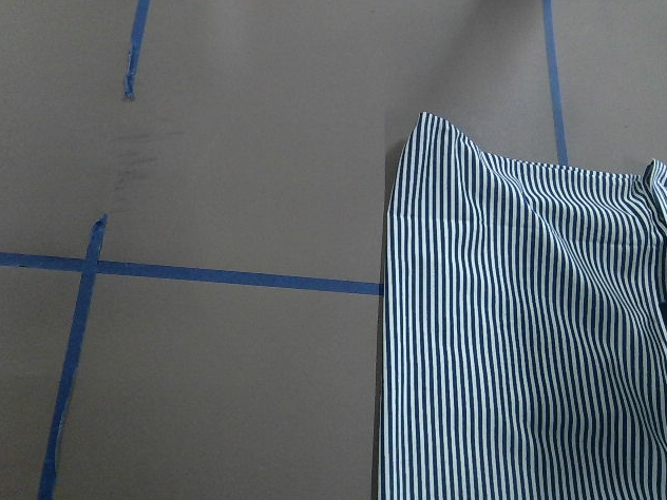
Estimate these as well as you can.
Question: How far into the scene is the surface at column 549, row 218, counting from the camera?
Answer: The surface at column 549, row 218 is at a depth of 43.4 centimetres.

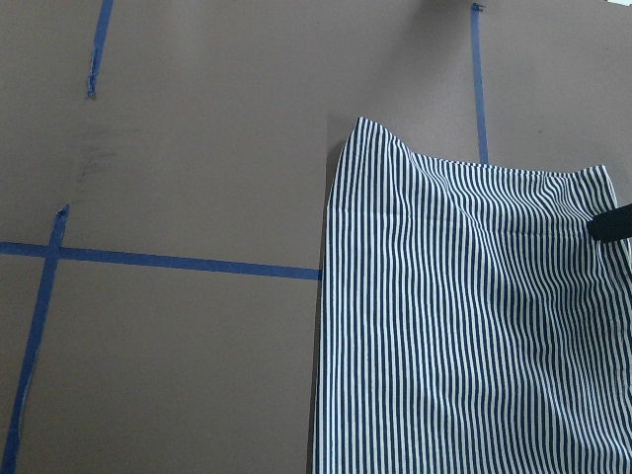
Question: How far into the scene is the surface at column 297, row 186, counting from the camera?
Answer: The surface at column 297, row 186 is at a depth of 43.8 centimetres.

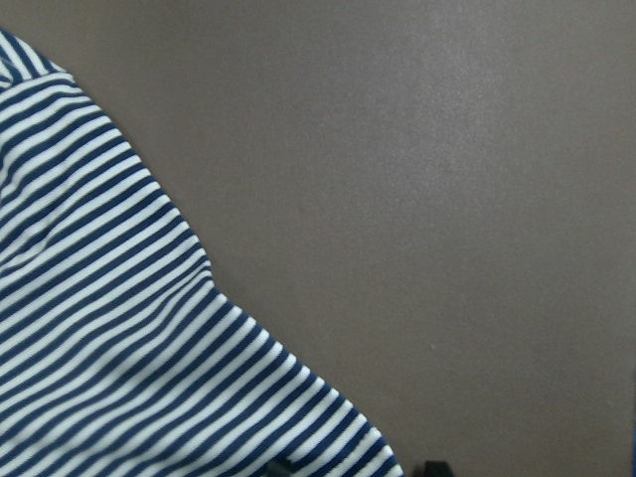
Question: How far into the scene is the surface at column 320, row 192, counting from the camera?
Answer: The surface at column 320, row 192 is at a depth of 17.1 centimetres.

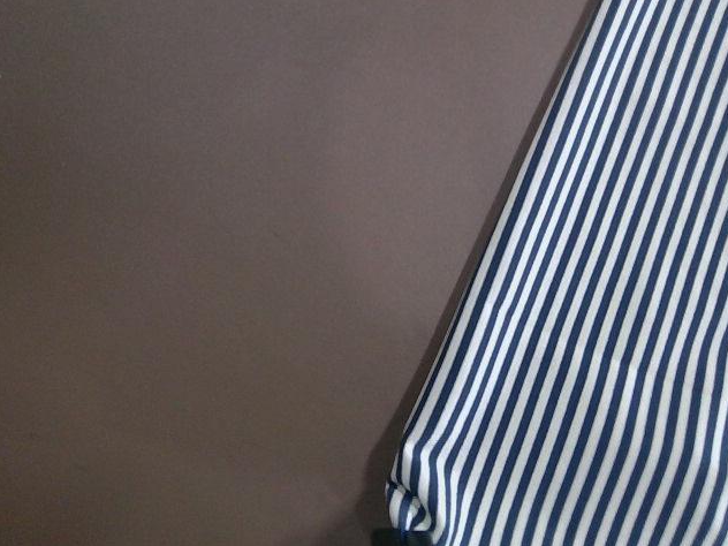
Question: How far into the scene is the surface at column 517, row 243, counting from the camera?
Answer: The surface at column 517, row 243 is at a depth of 19.4 centimetres.

